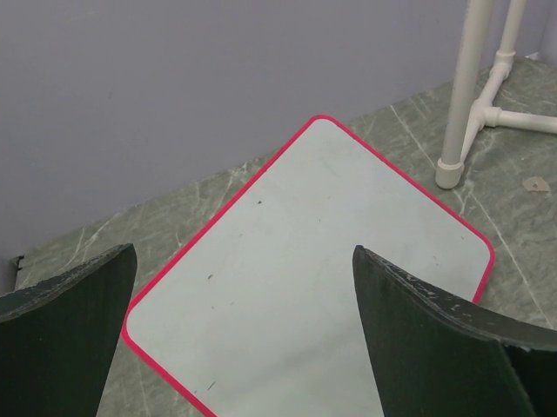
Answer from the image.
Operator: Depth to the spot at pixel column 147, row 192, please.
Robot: 70.5 centimeters
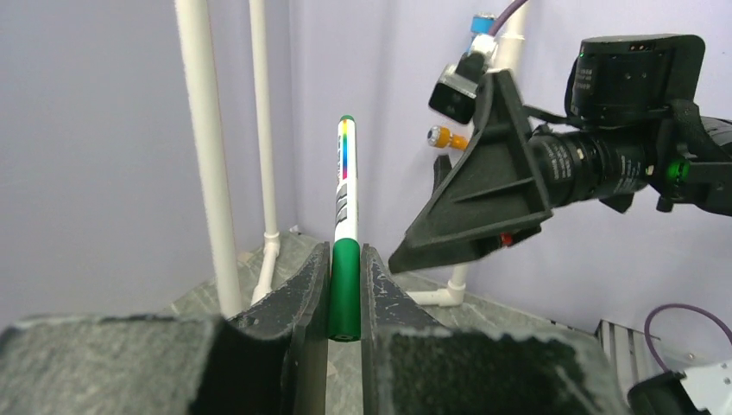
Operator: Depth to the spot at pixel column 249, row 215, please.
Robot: 81.8 centimeters
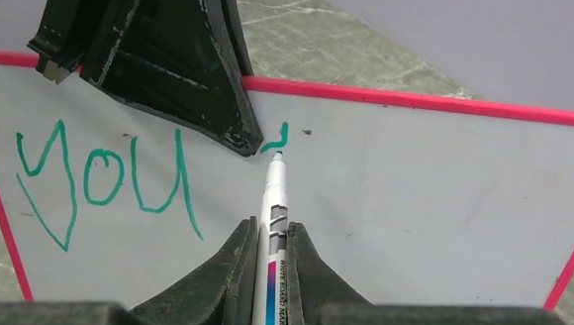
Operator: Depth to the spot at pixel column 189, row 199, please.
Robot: 24.7 centimeters
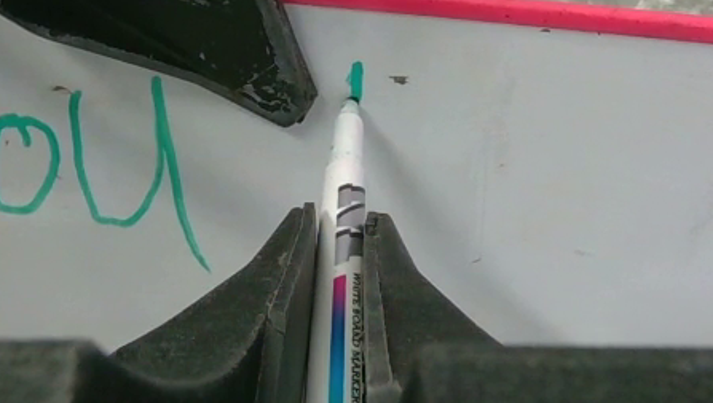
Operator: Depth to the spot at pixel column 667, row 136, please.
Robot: 18.8 centimeters
